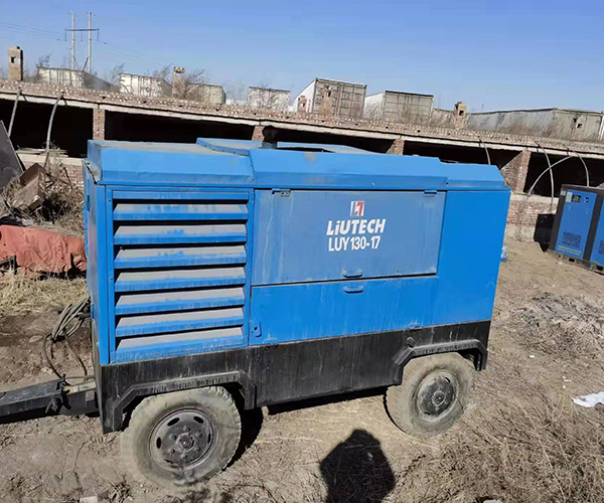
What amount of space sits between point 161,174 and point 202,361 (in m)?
1.36

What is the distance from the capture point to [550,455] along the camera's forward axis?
4324 millimetres

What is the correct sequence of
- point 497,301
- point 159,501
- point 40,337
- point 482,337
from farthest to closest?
point 497,301, point 40,337, point 482,337, point 159,501

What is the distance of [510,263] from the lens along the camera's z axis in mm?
12203

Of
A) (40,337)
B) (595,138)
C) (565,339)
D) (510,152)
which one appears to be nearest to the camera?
(40,337)

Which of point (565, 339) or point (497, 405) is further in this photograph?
point (565, 339)

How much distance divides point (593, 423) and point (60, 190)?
371 inches

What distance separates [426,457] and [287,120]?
34.5 feet

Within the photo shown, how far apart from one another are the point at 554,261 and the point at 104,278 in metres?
12.7

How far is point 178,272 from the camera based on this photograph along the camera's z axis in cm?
332

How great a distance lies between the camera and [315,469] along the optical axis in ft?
13.3

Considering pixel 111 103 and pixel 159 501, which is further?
pixel 111 103

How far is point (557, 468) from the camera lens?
13.5 ft

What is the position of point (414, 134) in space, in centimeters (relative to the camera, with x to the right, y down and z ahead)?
(334, -349, 1421)

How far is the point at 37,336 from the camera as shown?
588cm

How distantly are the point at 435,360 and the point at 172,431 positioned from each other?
2353 millimetres

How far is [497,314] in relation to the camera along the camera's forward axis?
8.38 m

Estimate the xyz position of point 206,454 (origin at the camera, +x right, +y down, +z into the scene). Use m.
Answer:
(-0.73, 1.56, 3.68)

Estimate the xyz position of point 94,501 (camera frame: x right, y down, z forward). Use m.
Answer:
(-1.53, 1.84, 3.51)

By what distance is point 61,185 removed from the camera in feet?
31.2

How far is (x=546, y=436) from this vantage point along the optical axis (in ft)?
15.2

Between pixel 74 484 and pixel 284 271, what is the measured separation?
2.29 metres

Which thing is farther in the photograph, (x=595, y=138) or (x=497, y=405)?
(x=595, y=138)
